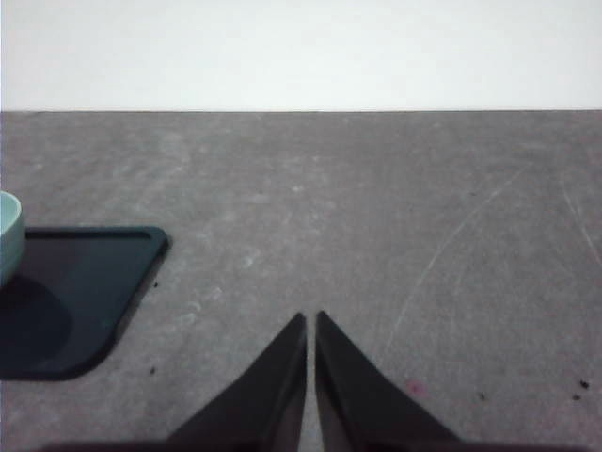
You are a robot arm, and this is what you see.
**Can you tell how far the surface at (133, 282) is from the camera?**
32.4 cm

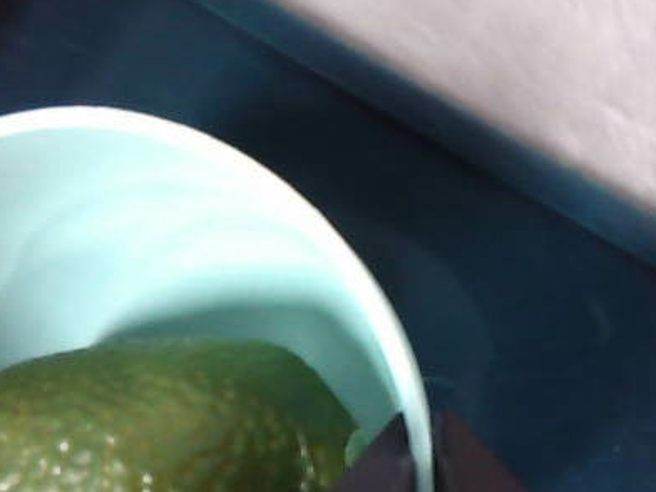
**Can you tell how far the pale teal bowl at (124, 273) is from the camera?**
16.2 cm

